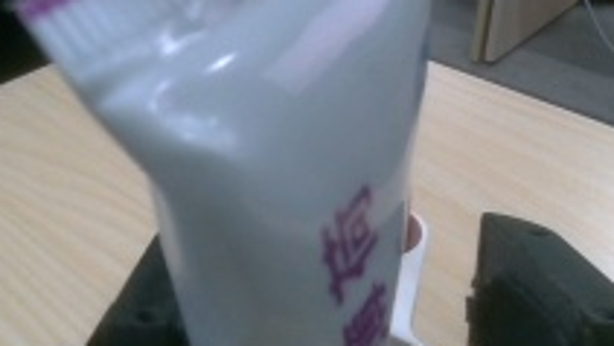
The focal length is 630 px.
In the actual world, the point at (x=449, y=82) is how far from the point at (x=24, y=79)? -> 0.291 meters
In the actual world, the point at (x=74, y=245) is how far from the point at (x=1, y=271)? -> 0.035 meters
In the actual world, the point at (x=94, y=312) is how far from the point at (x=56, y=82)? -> 0.220 meters
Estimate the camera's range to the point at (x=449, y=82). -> 0.420 meters
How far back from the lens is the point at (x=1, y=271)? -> 0.293 meters
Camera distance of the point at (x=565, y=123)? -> 0.379 meters
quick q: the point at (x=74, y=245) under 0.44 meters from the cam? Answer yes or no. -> yes
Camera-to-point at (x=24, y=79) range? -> 0.444 meters
